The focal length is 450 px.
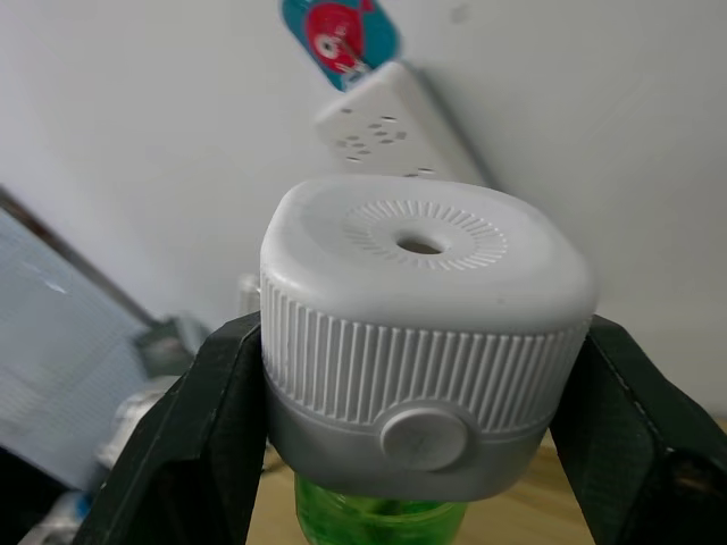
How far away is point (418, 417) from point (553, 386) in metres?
0.023

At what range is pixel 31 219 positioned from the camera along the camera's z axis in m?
0.993

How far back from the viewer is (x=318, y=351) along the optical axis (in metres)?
0.064

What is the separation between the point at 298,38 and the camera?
1.012 ft

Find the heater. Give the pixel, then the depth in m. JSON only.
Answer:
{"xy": [426, 308], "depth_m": 0.061}

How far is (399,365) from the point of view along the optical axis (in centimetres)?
6.3

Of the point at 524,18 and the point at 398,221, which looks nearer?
the point at 398,221

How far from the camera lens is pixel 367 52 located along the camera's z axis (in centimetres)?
29.0

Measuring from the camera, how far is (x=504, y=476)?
0.075 m

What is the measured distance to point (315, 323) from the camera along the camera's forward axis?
0.063 m

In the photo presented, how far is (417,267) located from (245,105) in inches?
14.86

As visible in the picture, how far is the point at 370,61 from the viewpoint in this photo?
0.294 m

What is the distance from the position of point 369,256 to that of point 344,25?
10.48 inches

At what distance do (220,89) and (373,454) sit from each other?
0.407 m

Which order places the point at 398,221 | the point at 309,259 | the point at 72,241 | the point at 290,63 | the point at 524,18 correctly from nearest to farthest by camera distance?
the point at 309,259 < the point at 398,221 < the point at 524,18 < the point at 290,63 < the point at 72,241

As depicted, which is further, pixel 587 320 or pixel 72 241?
pixel 72 241

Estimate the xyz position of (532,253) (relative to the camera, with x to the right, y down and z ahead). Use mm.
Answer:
(29, -3, 76)

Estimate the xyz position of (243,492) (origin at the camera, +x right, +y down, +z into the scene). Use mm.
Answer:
(-19, 36, 70)
